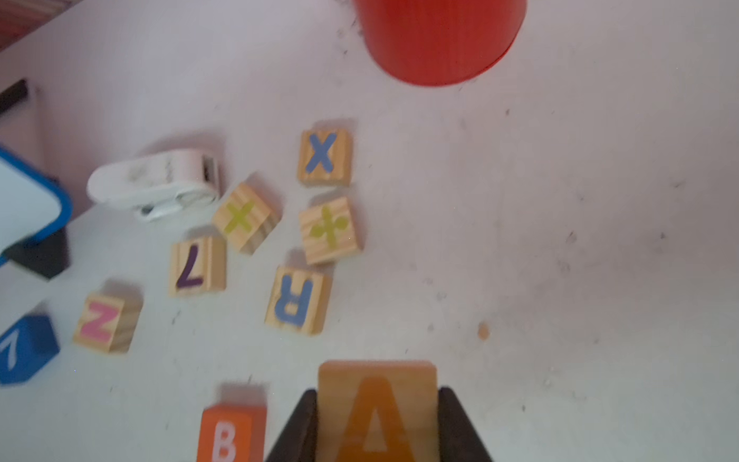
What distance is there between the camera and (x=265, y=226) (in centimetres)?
22.0

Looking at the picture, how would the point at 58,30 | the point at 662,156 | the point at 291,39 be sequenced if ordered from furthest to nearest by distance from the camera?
the point at 58,30, the point at 291,39, the point at 662,156

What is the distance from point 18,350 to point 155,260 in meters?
0.10

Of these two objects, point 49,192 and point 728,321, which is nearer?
point 728,321

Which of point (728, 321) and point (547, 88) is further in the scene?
point (547, 88)

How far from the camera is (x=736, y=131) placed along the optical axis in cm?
17.4

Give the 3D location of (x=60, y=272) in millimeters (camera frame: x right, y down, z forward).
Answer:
(-218, 26, 262)

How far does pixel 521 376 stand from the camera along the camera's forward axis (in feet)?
0.59

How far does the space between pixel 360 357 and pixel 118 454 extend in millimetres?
158

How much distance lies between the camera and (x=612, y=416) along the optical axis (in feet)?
0.55

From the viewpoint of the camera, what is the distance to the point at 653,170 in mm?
181

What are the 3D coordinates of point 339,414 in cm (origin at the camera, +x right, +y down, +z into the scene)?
(-0.7, 4.1, 8.9)

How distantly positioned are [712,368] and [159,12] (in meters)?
0.43

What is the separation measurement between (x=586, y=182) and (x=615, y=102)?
0.160ft

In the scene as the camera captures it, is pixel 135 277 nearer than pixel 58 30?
Yes

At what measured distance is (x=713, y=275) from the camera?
16.6 cm

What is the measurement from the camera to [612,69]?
19.6 centimetres

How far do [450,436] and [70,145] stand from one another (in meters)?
0.35

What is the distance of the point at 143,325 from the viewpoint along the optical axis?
0.786 feet

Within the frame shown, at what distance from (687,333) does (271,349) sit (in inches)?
8.38

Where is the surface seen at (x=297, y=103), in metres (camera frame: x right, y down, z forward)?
(-0.050, -0.084, 0.245)

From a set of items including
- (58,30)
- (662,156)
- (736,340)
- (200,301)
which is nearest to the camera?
(736,340)

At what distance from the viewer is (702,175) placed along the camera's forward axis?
174 mm
